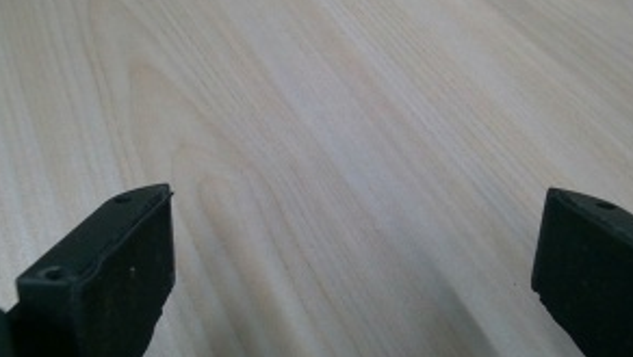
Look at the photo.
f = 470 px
camera range to the tabletop seen at <304, 133> (metres) ... 0.145
depth at point <527, 323> (metres) ... 0.118
point <243, 291> distance from lens (metres) ... 0.120
point <497, 161> camera range (metres) ... 0.143
point <55, 146> depth (from camera) (metres) ... 0.139
depth of point <152, 150> (metres) ... 0.139
the tabletop seen at <304, 133> distance from point <139, 94> (metres) ... 0.055
